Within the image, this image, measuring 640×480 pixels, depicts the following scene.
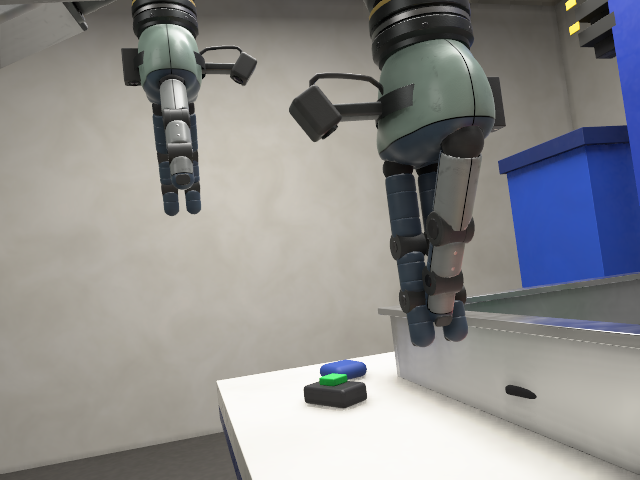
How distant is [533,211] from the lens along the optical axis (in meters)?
2.07

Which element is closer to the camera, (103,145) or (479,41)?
(103,145)

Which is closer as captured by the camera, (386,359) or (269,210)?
(386,359)

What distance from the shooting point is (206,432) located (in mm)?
3375

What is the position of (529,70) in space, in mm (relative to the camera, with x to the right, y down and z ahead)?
(1741, -1408, 4286)

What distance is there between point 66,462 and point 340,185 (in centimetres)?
251.4

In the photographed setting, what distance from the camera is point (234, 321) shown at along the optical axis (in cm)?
348.5

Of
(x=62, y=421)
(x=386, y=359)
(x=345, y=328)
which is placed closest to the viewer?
(x=386, y=359)

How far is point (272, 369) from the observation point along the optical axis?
11.554 feet

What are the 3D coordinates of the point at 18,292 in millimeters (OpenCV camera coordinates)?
(-1851, 322, 3167)

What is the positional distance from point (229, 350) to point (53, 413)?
1.11 meters

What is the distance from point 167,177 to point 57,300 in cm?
309.5

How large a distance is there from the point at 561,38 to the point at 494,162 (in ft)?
4.25

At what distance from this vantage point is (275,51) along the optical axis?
146.92 inches

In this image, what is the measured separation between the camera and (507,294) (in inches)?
47.57

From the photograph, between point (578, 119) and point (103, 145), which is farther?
point (578, 119)

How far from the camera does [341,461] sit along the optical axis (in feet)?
2.23

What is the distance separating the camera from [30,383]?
10.300 ft

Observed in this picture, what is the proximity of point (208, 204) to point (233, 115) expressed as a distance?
2.152ft

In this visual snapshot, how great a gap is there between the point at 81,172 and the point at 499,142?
311.2cm

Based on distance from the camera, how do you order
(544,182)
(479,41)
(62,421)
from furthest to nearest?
1. (479,41)
2. (62,421)
3. (544,182)

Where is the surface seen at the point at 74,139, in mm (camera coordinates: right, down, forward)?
(-1584, -649, 3329)

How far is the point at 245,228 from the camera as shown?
11.683 feet
